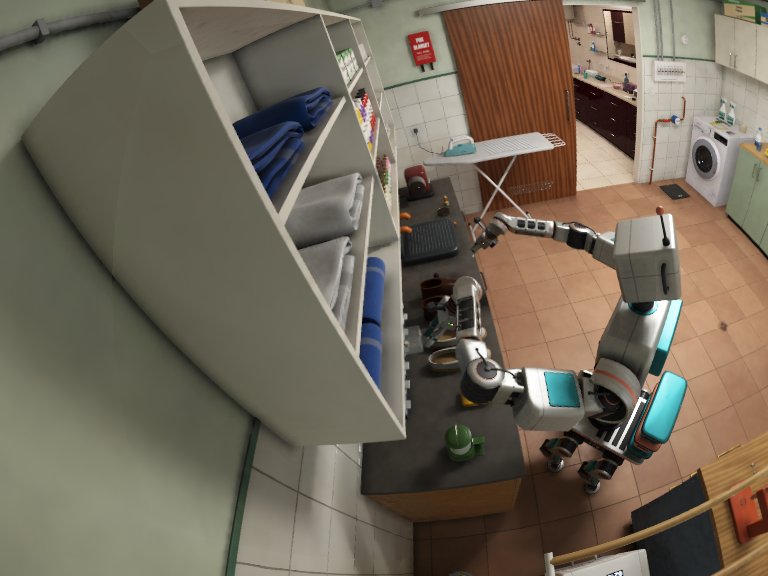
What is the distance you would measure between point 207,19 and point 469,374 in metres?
0.84

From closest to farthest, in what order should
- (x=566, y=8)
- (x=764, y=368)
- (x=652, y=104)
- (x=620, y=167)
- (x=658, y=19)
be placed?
(x=764, y=368) < (x=658, y=19) < (x=652, y=104) < (x=620, y=167) < (x=566, y=8)

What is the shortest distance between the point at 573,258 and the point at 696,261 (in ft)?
4.07

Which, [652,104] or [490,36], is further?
[652,104]

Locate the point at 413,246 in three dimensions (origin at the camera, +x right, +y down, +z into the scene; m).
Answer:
(0.162, -0.228, 1.888)

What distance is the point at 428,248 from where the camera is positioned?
1838 mm

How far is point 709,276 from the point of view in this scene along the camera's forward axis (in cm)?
203.4

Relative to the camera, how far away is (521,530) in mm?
1428

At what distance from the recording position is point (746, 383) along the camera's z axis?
4.461ft

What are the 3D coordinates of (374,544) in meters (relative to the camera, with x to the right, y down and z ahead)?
(-0.036, 0.964, 1.052)

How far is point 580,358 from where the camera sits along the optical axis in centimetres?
204.9

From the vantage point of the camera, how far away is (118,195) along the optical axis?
296 mm

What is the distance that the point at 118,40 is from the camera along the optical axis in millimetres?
185

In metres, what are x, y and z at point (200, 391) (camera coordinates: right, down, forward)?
(-0.313, 0.177, 0.516)

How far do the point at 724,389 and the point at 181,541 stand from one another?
110.24 inches

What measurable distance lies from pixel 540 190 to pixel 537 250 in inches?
33.12

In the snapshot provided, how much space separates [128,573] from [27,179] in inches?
20.17

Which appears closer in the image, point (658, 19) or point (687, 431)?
point (687, 431)

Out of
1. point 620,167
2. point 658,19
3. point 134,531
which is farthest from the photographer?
point 620,167

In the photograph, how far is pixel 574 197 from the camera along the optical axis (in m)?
3.30

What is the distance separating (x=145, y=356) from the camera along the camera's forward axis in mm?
417

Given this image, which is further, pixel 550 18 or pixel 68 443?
pixel 550 18

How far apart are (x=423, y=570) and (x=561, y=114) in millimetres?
3731
